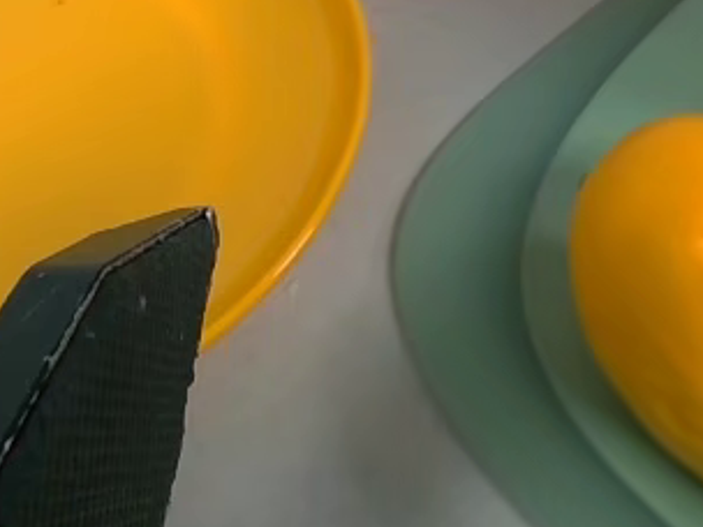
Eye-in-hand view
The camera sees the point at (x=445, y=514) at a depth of 16.5 centimetres.
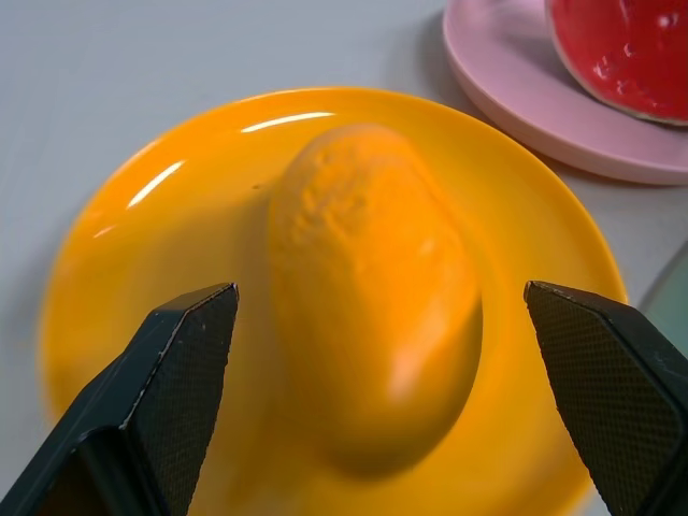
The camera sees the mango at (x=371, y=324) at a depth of 9.4 centimetres.
